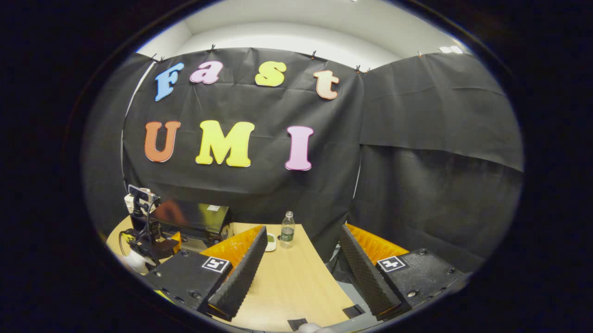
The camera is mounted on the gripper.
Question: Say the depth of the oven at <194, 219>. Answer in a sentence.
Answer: It's roughly 43.5cm from the lens.

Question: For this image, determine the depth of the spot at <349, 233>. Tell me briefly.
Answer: Estimated at 11.9cm.

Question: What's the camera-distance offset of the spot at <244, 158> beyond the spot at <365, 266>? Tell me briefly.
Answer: 76.6cm behind.

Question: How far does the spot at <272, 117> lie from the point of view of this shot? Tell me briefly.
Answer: Roughly 83.6cm from the viewpoint.

